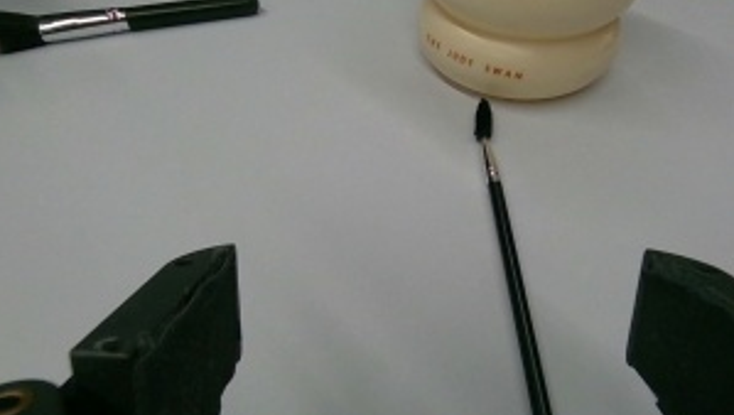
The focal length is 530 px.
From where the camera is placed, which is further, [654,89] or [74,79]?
[74,79]

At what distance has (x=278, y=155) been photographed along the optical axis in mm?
237

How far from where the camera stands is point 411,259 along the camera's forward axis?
0.20 meters

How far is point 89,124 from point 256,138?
0.08 metres

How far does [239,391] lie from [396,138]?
129mm

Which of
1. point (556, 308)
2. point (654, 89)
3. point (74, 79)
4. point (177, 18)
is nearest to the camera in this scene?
point (556, 308)

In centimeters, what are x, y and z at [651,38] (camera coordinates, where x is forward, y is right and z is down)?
(29.3, 15.7, -9.3)

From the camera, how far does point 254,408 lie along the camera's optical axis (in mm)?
160

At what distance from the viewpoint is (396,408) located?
158 millimetres

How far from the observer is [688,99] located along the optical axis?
0.26m

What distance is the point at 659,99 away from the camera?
256mm

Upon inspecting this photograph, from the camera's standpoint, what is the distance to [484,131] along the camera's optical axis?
0.24 m

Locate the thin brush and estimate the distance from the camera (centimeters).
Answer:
(516, 283), 18.2 centimeters

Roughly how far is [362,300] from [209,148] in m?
0.11

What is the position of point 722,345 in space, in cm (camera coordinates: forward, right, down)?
(7.5, 5.2, 2.0)

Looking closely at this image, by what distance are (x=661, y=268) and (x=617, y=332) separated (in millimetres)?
93

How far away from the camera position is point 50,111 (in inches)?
10.43

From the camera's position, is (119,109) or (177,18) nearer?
(119,109)
